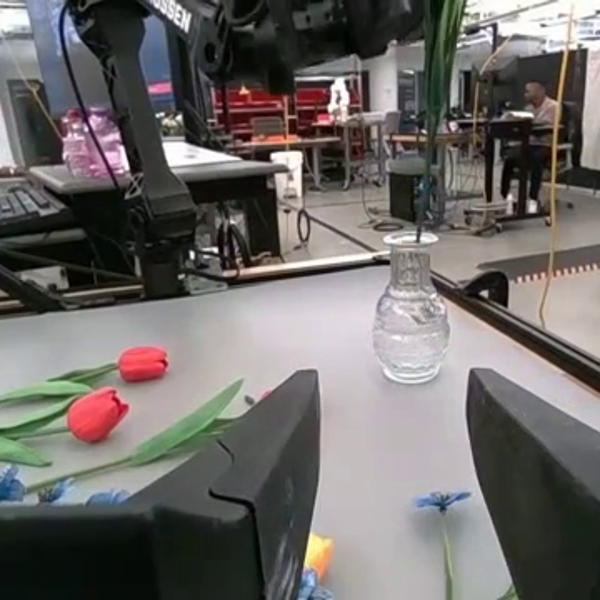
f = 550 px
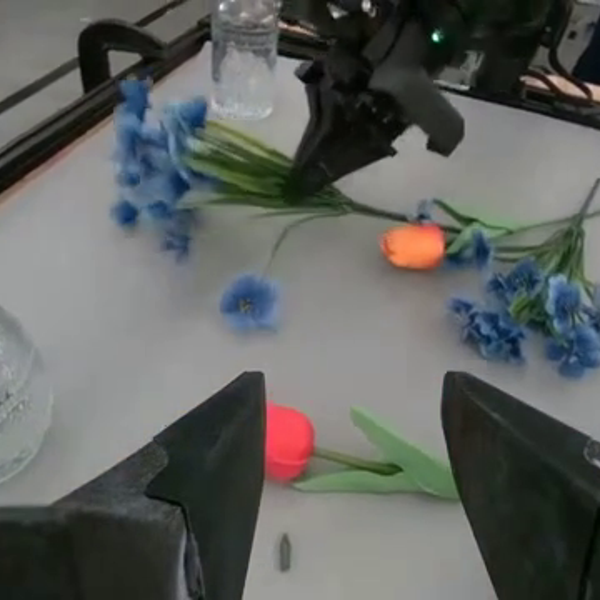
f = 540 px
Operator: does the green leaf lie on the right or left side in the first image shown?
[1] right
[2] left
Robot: 2
